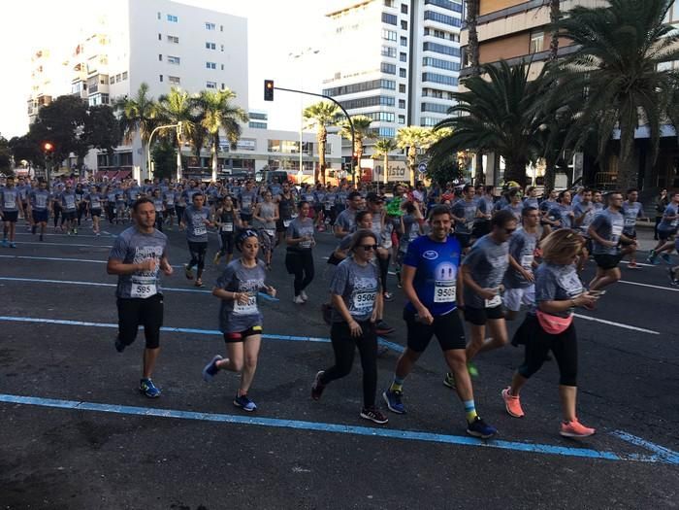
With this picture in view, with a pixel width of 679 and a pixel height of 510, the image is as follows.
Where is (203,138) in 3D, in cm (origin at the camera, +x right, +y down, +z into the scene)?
(-1350, -1153, 5500)

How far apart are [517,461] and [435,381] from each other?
1.63 metres

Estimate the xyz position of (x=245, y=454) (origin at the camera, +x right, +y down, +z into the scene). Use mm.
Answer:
(-671, 1425, 3980)

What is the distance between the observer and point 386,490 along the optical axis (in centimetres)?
355

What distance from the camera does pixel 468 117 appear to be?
2458 centimetres

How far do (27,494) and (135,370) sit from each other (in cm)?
230

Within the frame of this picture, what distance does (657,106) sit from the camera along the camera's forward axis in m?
19.3

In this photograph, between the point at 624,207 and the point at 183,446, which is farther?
the point at 624,207

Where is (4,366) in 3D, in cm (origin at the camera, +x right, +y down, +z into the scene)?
(-341, 113, 564)

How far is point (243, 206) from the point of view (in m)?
15.5

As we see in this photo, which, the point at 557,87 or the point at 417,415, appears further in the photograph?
the point at 557,87

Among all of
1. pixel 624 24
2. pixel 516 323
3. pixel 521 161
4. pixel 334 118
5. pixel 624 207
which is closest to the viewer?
pixel 516 323

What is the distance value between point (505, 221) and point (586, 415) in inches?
70.2

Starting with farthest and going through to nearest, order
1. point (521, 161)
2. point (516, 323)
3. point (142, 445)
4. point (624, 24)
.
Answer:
point (521, 161)
point (624, 24)
point (516, 323)
point (142, 445)

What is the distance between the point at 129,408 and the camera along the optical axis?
4.72 meters

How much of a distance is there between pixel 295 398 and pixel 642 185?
34014 mm

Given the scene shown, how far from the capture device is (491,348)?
541 cm

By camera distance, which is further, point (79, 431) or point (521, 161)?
point (521, 161)

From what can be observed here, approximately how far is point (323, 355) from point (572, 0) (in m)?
36.4

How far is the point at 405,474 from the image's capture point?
3.74 metres

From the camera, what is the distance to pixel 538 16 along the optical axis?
119 ft

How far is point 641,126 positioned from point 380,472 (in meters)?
32.3

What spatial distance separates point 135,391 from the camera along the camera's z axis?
5125 mm
